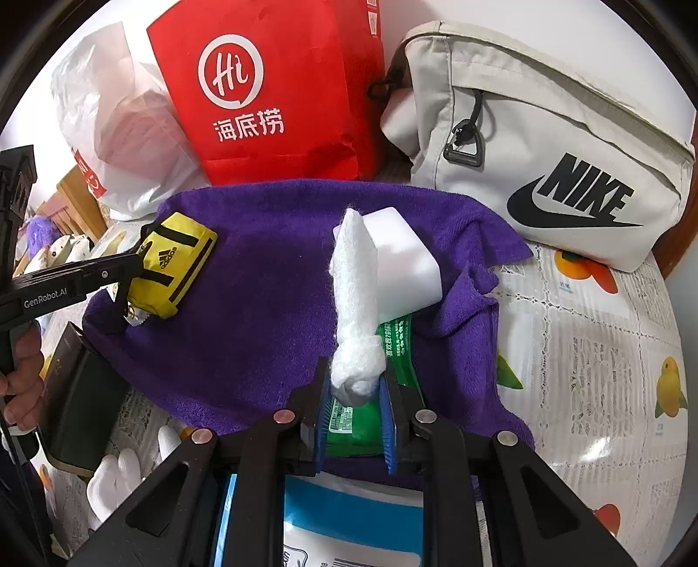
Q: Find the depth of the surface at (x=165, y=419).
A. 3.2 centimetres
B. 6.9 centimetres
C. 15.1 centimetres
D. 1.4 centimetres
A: C.
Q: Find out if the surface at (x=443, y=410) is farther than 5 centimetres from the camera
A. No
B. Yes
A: B.
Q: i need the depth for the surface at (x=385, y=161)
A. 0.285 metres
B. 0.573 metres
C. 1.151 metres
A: A.
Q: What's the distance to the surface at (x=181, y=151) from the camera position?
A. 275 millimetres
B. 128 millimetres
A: A.
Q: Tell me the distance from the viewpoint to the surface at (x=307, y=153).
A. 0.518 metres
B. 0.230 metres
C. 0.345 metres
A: B.
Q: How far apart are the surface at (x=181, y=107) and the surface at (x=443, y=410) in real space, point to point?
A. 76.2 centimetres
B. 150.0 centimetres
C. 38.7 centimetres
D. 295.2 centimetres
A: C.
